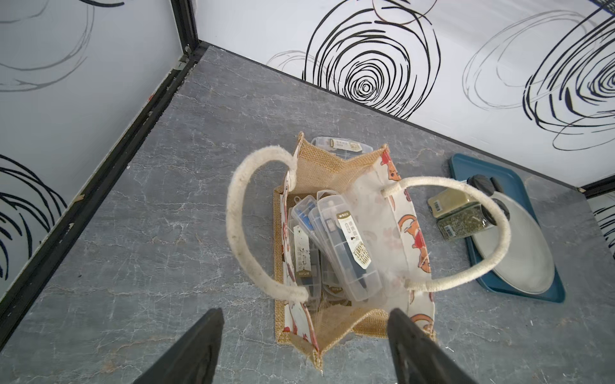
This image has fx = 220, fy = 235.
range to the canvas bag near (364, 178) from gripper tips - 24.1 cm
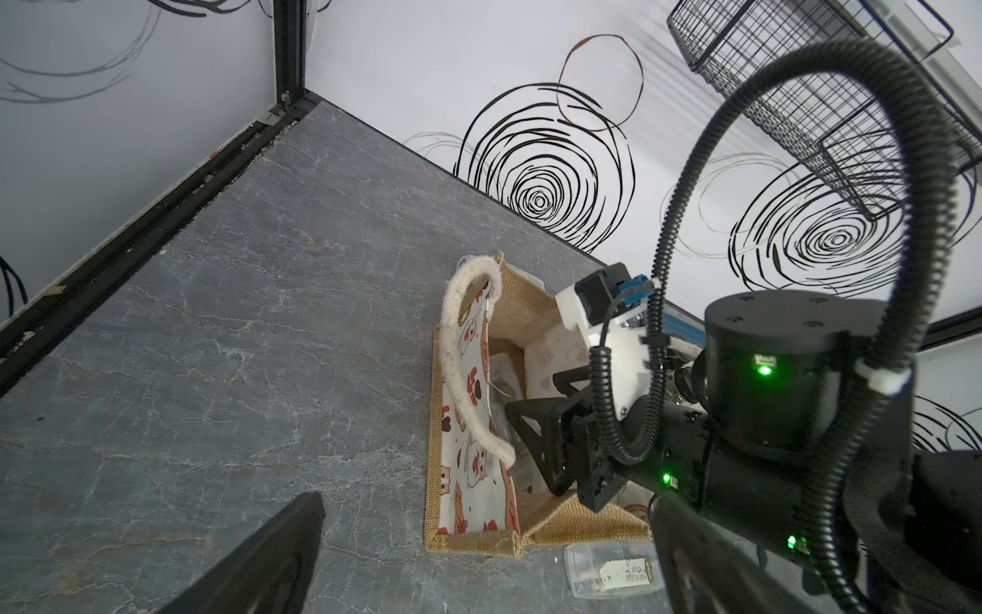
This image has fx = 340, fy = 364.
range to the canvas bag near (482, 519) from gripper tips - 18.5 cm
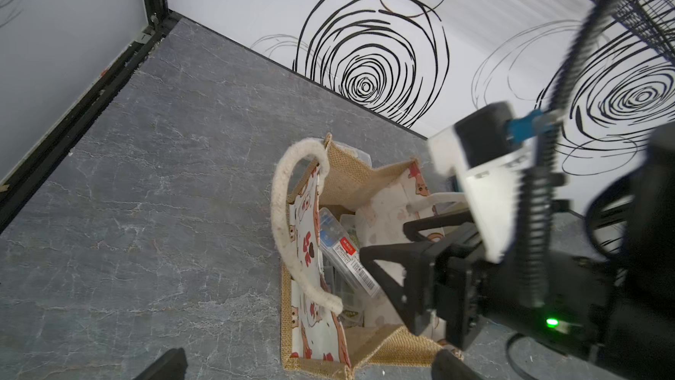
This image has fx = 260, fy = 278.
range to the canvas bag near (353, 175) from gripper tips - 23.1 cm
